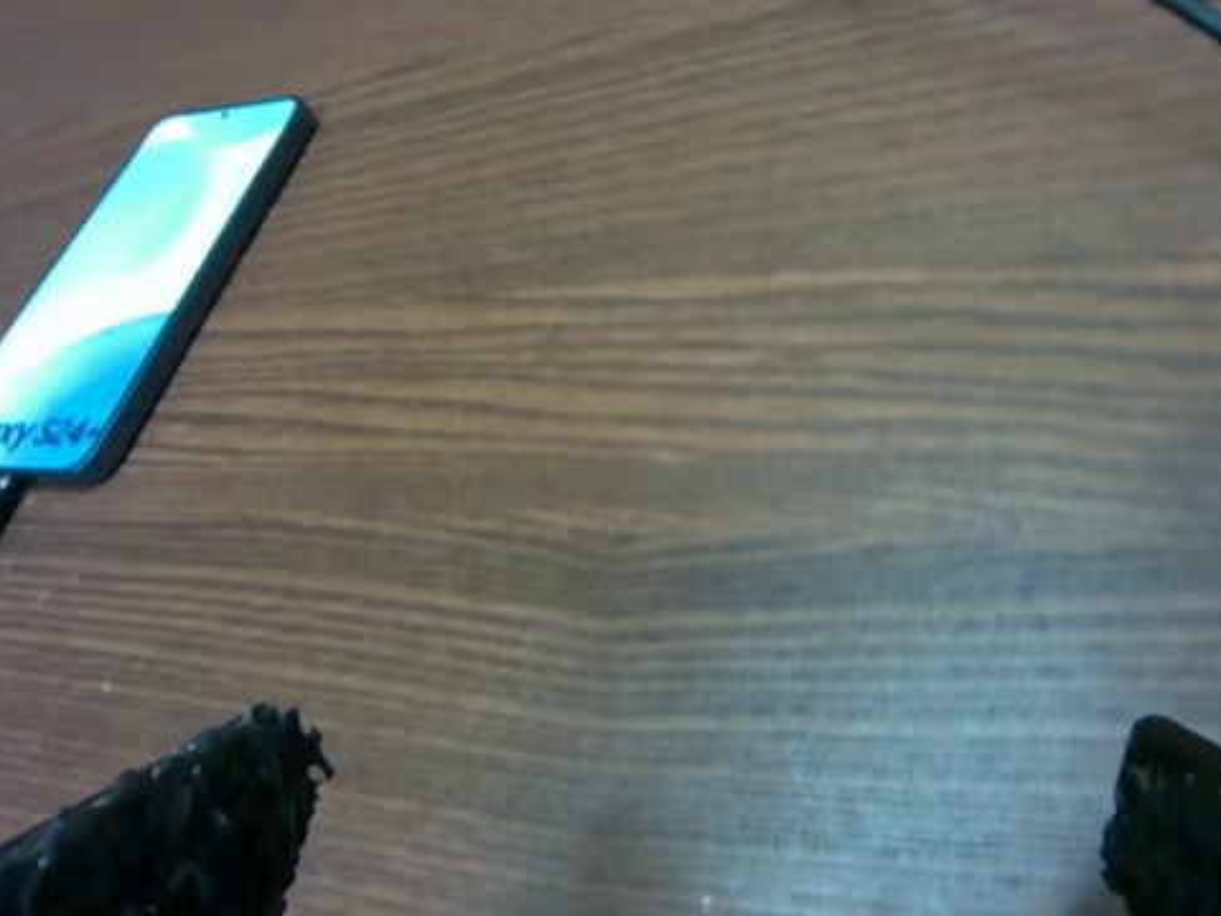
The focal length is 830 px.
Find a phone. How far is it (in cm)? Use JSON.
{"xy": [44, 421], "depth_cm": 24.1}
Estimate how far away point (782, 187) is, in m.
0.222
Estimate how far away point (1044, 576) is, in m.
0.152
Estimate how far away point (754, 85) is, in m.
0.248
